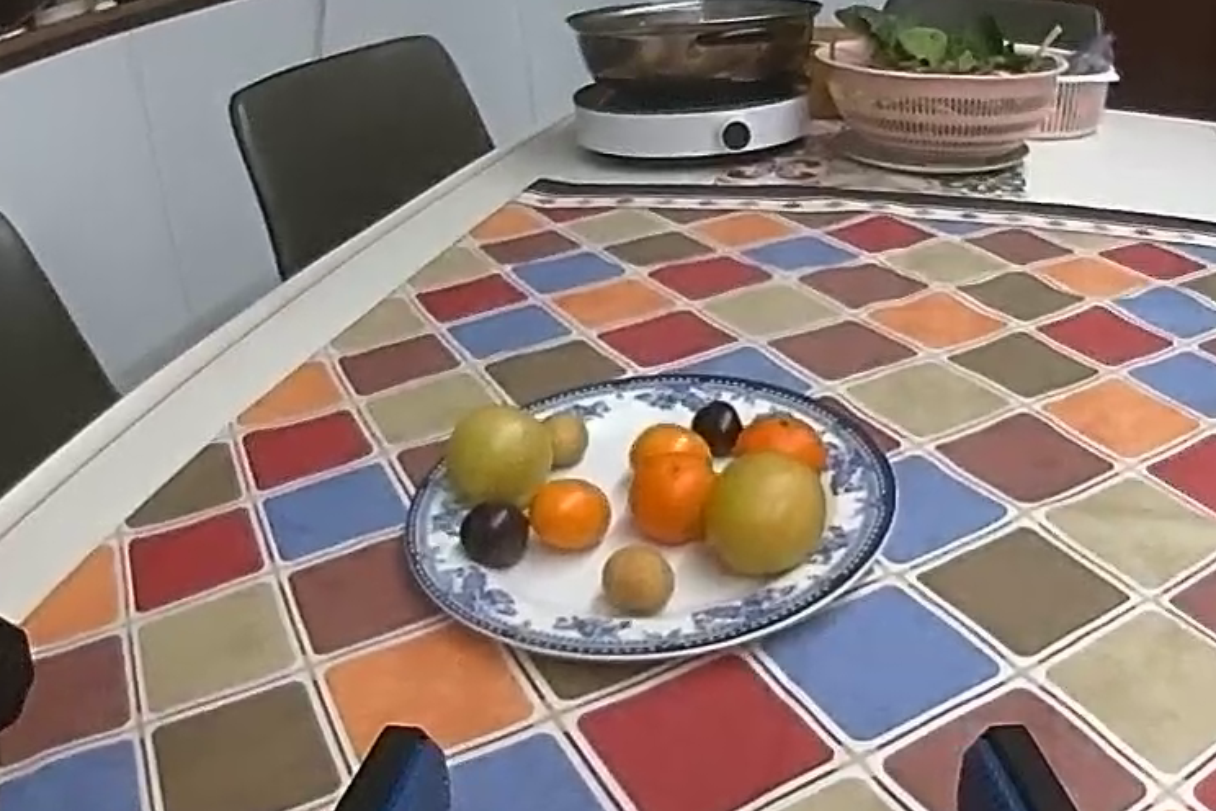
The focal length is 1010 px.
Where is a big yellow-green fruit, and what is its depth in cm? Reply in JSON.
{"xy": [765, 507], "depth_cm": 39.2}
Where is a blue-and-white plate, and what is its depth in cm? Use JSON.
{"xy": [546, 604], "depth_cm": 40.1}
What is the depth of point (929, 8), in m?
1.442
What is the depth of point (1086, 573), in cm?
40.5
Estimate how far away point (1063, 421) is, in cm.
51.2
